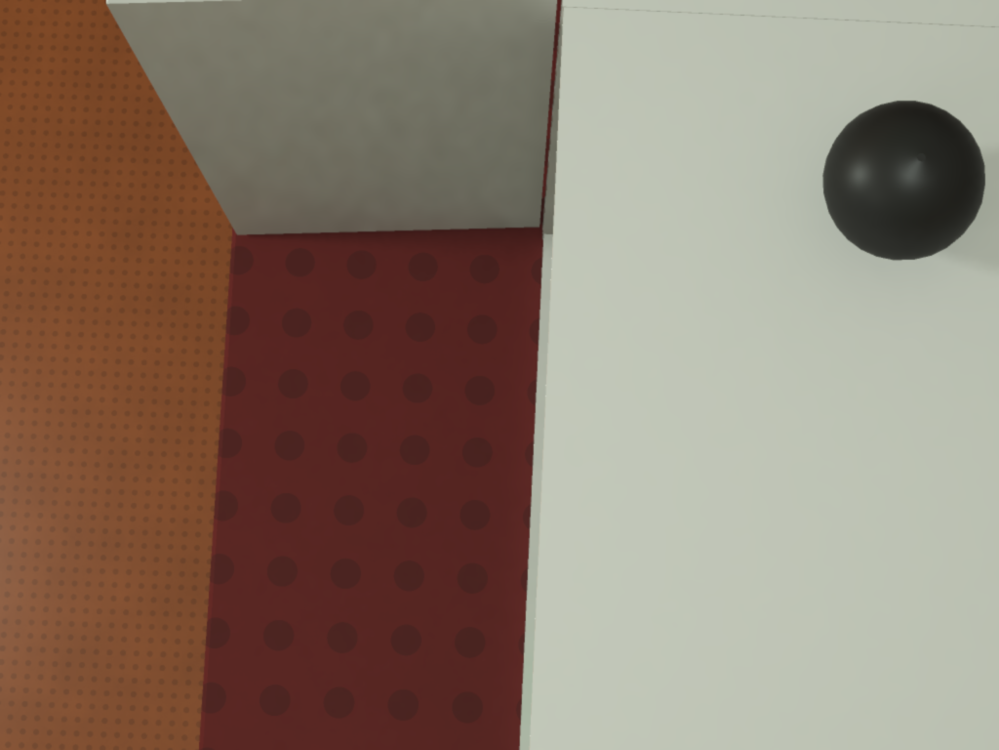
### What is the true 3D distance from the spot at pixel (507, 150) to the ball at (903, 180)?
about 0.230 m

### distance from camera to the spot at pixel (599, 179)?
about 0.512 m

### What's the camera depth reading for the spot at pixel (66, 177)?
about 1.585 m

